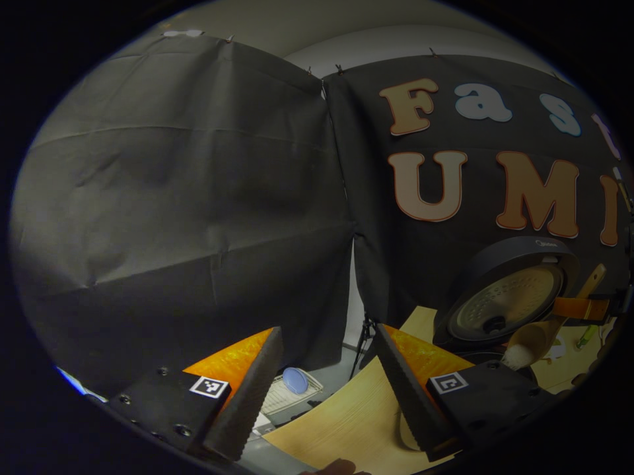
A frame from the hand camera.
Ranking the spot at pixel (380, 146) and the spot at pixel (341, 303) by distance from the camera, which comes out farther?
I'd go with the spot at pixel (341, 303).
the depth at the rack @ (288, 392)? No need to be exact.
The rack @ (288, 392) sits about 911 mm away.
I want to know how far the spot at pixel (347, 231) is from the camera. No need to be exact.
Estimated at 1011 mm.
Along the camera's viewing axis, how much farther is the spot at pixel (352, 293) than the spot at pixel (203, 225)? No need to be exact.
Roughly 677 mm.
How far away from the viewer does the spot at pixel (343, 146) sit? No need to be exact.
994 mm.
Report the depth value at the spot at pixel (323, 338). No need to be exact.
1129 mm, roughly.
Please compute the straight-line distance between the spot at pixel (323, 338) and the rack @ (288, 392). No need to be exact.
Estimated: 463 mm.
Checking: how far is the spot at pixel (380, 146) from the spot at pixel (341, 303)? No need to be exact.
961 mm or so.
